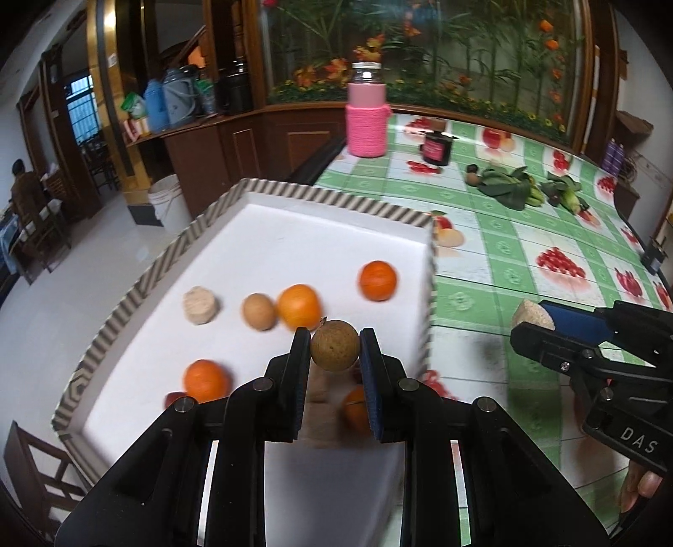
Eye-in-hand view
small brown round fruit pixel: (335, 345)
